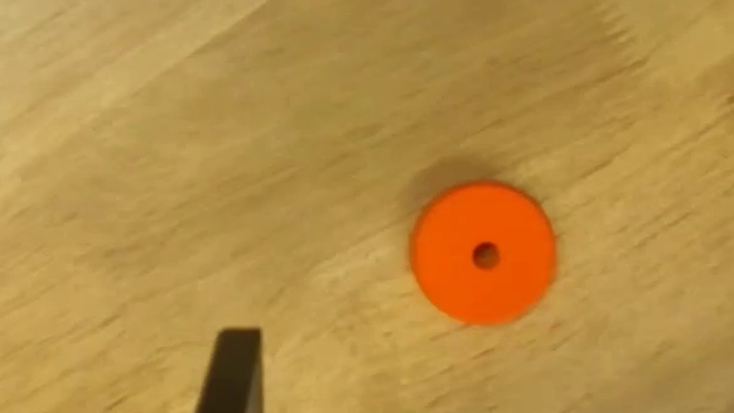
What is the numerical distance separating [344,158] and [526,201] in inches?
1.90

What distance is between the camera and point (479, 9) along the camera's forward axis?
242 mm

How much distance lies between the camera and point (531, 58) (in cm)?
24.4

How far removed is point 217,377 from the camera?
0.134 m

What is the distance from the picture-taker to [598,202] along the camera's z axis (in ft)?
0.813

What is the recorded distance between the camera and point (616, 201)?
9.77 inches

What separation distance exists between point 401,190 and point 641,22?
0.246 ft

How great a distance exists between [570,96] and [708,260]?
0.058 m

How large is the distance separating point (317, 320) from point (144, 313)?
47mm

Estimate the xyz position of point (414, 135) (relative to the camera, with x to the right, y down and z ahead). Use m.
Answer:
(0.012, -0.018, 0.245)

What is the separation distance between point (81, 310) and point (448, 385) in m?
0.102

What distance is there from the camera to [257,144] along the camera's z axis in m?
0.244

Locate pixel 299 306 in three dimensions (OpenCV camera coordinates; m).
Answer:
(-0.018, 0.027, 0.248)

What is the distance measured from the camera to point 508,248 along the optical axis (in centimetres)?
23.7

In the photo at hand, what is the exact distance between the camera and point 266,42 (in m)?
0.241

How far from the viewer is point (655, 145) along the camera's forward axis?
0.810ft

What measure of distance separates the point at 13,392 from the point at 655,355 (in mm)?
176

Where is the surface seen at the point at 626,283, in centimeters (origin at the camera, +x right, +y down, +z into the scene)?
(6.9, 2.1, 25.0)
